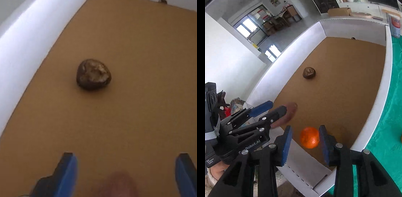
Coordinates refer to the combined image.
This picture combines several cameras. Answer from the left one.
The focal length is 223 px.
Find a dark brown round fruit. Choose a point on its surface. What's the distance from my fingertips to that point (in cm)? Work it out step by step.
Where the fingertips would meet: at (124, 159), depth ~ 13.1 cm
Dark brown round fruit: at (93, 74), depth ~ 25.5 cm
Ahead = object depth - fingertip depth = 25.5 - 13.1 = 12.4 cm
Right of the fingertips ~ -3.6 cm
Down from the fingertips ~ -6.6 cm
Total distance = sqrt(ahead**2 + right**2 + down**2) = sqrt(12.4**2 + (-3.6)**2 + (-6.6)**2) = 14.5 cm
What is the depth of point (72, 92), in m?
0.263
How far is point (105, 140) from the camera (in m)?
0.231
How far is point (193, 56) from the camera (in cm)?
32.9
